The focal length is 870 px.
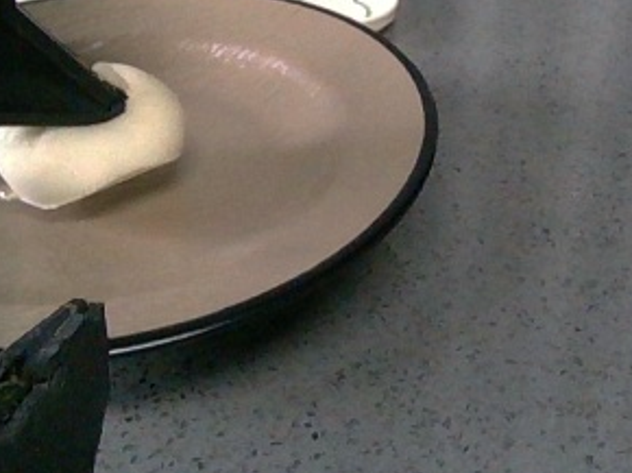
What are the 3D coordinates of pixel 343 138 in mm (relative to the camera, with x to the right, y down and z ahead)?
(10, -35, 303)

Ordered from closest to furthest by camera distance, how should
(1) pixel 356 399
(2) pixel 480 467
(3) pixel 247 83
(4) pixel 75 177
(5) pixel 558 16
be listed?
1. (2) pixel 480 467
2. (1) pixel 356 399
3. (4) pixel 75 177
4. (3) pixel 247 83
5. (5) pixel 558 16

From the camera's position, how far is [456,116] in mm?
388

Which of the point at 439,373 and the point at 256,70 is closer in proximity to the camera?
the point at 439,373

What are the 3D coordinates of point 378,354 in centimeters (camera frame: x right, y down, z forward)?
(1.9, 3.6, 27.1)

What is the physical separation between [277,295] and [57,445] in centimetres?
13.5

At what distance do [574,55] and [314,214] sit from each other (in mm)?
234

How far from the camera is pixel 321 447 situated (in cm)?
24.4

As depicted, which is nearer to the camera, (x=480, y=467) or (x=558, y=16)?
(x=480, y=467)

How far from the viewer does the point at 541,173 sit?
0.349 meters

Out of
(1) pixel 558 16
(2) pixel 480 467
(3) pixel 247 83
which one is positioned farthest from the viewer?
(1) pixel 558 16

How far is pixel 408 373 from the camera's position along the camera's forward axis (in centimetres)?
26.4

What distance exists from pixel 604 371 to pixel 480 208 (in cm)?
9.0

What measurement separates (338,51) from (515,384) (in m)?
0.149

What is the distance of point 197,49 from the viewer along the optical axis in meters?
0.368

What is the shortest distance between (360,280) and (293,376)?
0.157 feet

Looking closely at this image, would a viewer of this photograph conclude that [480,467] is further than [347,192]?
No

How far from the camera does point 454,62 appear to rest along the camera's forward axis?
43.4 centimetres

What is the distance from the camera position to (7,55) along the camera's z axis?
25.8cm

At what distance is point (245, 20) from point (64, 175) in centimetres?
12.3

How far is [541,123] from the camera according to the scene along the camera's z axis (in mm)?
381

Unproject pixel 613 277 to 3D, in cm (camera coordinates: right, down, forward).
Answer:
(10.3, 1.4, 29.6)

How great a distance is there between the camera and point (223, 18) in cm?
36.8
